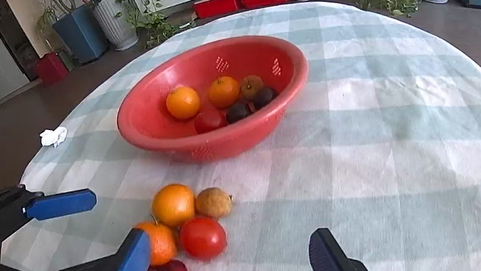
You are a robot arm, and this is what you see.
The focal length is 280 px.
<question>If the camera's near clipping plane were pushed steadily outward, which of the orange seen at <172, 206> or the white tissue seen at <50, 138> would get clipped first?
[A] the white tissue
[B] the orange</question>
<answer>[B] the orange</answer>
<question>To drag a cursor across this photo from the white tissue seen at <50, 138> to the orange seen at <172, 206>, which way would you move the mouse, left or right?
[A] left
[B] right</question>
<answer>[B] right</answer>
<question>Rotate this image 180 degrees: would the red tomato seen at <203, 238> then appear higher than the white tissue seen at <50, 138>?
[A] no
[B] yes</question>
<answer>[B] yes</answer>
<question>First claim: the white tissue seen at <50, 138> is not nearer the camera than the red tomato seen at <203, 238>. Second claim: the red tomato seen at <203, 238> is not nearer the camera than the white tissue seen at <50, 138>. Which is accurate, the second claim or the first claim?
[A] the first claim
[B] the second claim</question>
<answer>[A] the first claim</answer>
